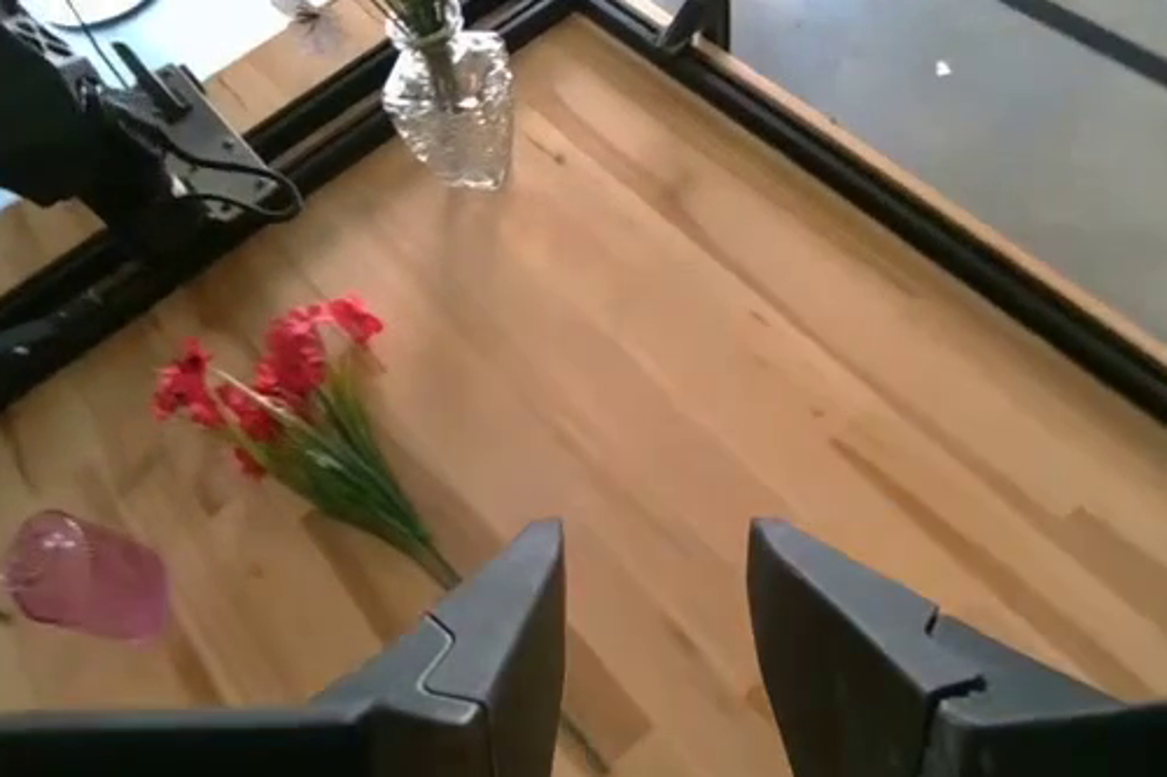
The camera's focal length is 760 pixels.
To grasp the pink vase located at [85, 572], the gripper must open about 0.056 meters.
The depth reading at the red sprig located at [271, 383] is 0.474 meters.
